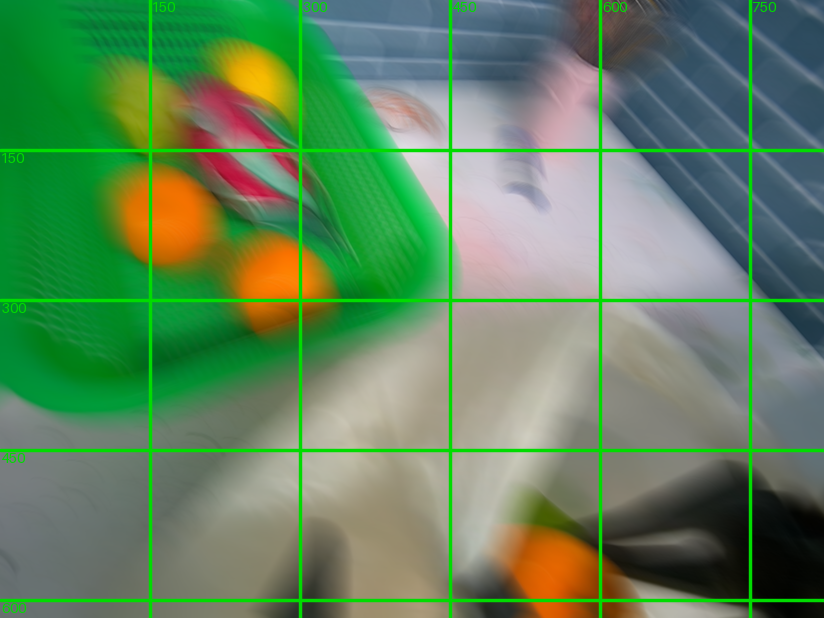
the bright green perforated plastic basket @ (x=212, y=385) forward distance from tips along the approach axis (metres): 0.088
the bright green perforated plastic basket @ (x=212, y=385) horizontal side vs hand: left
